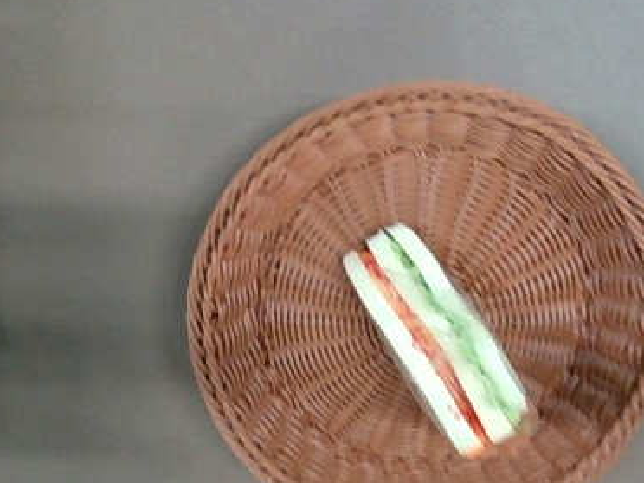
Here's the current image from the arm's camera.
Looking through the camera, the sandwich seen at [438, 340] is about 371 millimetres away.
The picture puts pixel [426, 468] at a depth of 462 millimetres.
The distance from the camera to pixel [315, 447] is 461 millimetres.
A string stretched from the sandwich seen at [438, 340] to pixel [205, 267] would measure 146 millimetres.
The picture puts pixel [374, 354] at a depth of 456 millimetres.
Pixel [518, 303] is at a depth of 437 millimetres.
Seen from the camera, pixel [205, 267] lies at a depth of 406 millimetres.
